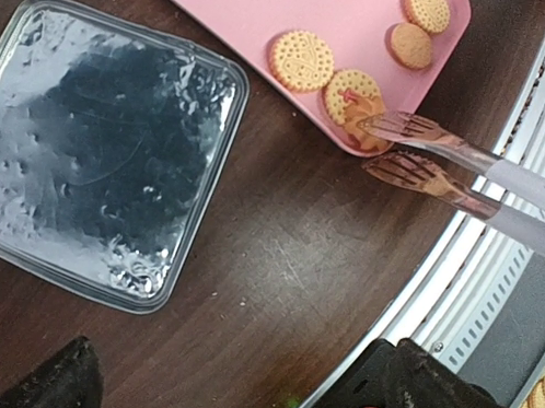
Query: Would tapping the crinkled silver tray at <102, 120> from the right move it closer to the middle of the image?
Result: no
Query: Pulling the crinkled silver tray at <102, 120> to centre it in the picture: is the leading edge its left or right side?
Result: right
